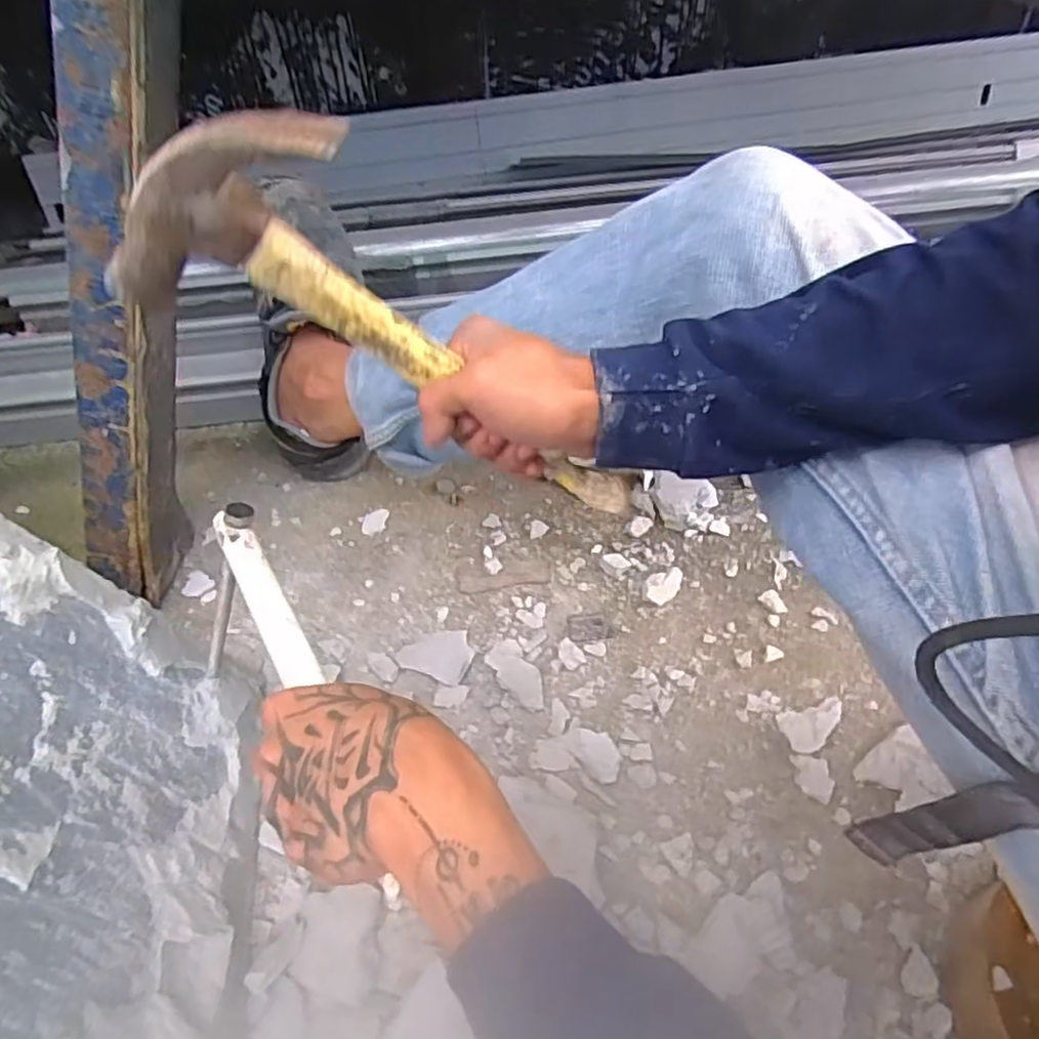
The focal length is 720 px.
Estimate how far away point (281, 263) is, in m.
0.338
